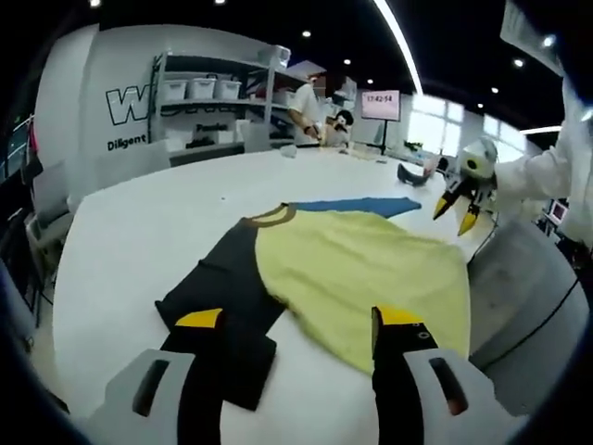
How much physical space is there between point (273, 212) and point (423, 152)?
13.877 ft

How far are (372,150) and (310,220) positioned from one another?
80.82 inches

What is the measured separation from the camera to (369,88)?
4371 mm

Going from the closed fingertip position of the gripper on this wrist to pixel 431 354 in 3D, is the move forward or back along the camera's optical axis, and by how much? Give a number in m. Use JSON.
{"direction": "back", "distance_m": 0.072}

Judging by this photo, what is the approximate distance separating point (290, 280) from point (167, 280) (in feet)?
0.587

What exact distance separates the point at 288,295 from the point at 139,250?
284 millimetres

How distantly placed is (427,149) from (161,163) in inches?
220.05

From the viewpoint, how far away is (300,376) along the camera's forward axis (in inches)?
5.59

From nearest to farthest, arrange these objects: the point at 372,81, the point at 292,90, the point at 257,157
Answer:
the point at 257,157
the point at 292,90
the point at 372,81

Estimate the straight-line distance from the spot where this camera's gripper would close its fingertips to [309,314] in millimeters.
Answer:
93

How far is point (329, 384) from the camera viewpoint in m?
0.135

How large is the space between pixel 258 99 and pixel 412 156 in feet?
9.540

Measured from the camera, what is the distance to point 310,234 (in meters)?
0.365

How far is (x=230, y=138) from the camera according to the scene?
2.227 metres

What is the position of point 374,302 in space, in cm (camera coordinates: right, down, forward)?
(9.6, 10.5, 22.7)

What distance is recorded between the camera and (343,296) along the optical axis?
0.773 ft

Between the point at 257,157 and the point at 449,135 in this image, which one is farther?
the point at 449,135

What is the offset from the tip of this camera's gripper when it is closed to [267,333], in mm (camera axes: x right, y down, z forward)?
(-33, 68, 59)

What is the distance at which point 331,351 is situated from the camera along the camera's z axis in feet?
0.546

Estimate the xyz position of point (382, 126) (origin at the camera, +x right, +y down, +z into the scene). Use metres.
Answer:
(0.946, -1.110, 1.954)

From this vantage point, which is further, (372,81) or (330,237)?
(372,81)

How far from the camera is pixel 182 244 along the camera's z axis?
0.992 ft

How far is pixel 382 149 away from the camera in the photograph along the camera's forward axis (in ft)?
6.830

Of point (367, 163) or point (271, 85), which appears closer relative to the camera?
point (367, 163)

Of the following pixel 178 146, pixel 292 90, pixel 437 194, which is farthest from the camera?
pixel 292 90

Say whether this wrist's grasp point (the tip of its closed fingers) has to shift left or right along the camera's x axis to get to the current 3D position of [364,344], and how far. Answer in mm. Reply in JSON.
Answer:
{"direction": "right", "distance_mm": 71}

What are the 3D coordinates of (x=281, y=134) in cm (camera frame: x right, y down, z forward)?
(-35.9, -158.3, 331.8)
